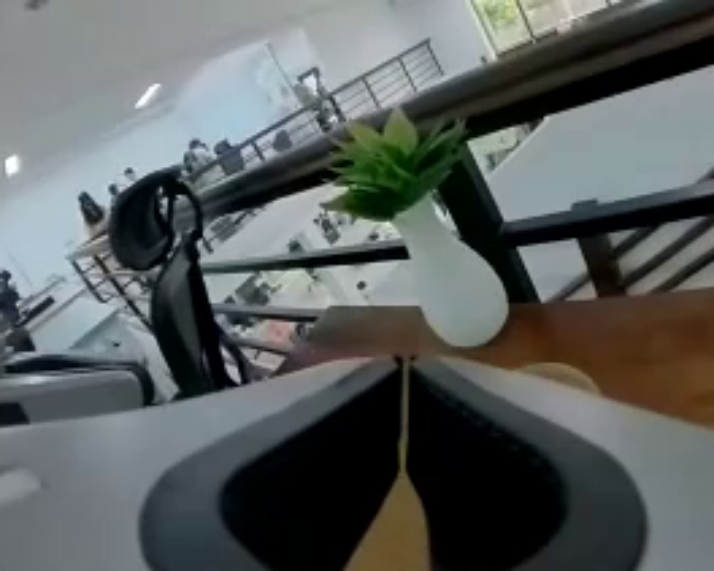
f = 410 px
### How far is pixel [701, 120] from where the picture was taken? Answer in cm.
Approximately 132.5 centimetres

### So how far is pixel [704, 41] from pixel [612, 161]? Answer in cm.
Approximately 179.8 centimetres

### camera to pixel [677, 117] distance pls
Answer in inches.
Approximately 54.7 inches

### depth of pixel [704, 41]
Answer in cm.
Approximately 24.9 centimetres

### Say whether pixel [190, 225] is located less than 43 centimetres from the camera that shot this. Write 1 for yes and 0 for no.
0

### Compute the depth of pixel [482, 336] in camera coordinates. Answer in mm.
Approximately 495 millimetres

